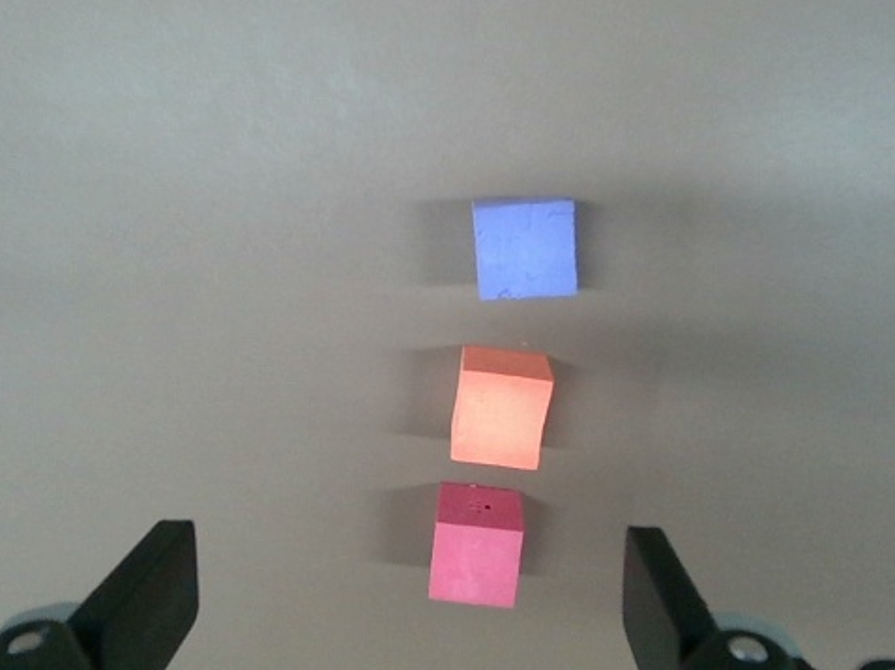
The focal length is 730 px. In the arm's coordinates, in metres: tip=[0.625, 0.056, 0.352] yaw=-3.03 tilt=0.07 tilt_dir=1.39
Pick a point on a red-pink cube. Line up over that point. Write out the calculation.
Red-pink cube: at (478, 528)
Where the gripper would land: (453, 302)
Offset right in the image ~ 0.015 m
Offset up in the image ~ -0.147 m
Image right, in the arm's axes = (cos(yaw), sin(yaw)) = (cos(-3.03), sin(-3.03)) = (-0.994, -0.111)
Image up, in the arm's axes = (-sin(yaw), cos(yaw)) = (0.111, -0.994)
Move = offset right * image right + offset up * image up = 0.015 * (-0.994, -0.111) + (-0.147) * (0.111, -0.994) = (-0.031, 0.144) m
New position = tip + move = (0.625, 0.056) + (-0.031, 0.144) = (0.594, 0.200) m
Distance to move = sqrt((-0.031)**2 + 0.144**2) = 0.147 m
Lined up already (within 0.02 m)? 0.147 >= 0.02, so no
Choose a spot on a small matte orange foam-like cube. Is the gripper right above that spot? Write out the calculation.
Small matte orange foam-like cube: at (502, 397)
Where the gripper would land: (453, 302)
Offset right in the image ~ 0.032 m
Offset up in the image ~ -0.053 m
Image right, in the arm's axes = (cos(yaw), sin(yaw)) = (cos(-3.03), sin(-3.03)) = (-0.994, -0.111)
Image up, in the arm's axes = (-sin(yaw), cos(yaw)) = (0.111, -0.994)
Move = offset right * image right + offset up * image up = 0.032 * (-0.994, -0.111) + (-0.053) * (0.111, -0.994) = (-0.038, 0.049) m
New position = tip + move = (0.625, 0.056) + (-0.038, 0.049) = (0.587, 0.105) m
Distance to move = sqrt((-0.038)**2 + 0.049**2) = 0.062 m
Lined up (within 0.02 m)? 0.062 >= 0.02, so no
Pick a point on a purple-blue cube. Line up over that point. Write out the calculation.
Purple-blue cube: at (523, 234)
Where the gripper would land: (453, 302)
Offset right in the image ~ 0.046 m
Offset up in the image ~ 0.052 m
Image right, in the arm's axes = (cos(yaw), sin(yaw)) = (cos(-3.03), sin(-3.03)) = (-0.994, -0.111)
Image up, in the arm's axes = (-sin(yaw), cos(yaw)) = (0.111, -0.994)
Move = offset right * image right + offset up * image up = 0.046 * (-0.994, -0.111) + 0.052 * (0.111, -0.994) = (-0.040, -0.057) m
New position = tip + move = (0.625, 0.056) + (-0.040, -0.057) = (0.585, -0.001) m
Distance to move = sqrt((-0.040)**2 + (-0.057)**2) = 0.070 m
Lined up already (within 0.02 m)? 0.070 >= 0.02, so no
